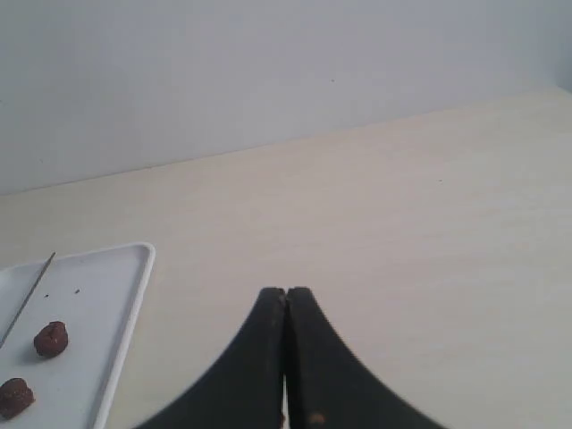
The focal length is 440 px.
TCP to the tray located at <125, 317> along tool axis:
24.3 centimetres.
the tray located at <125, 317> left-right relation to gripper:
Left.
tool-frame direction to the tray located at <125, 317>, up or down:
Down.
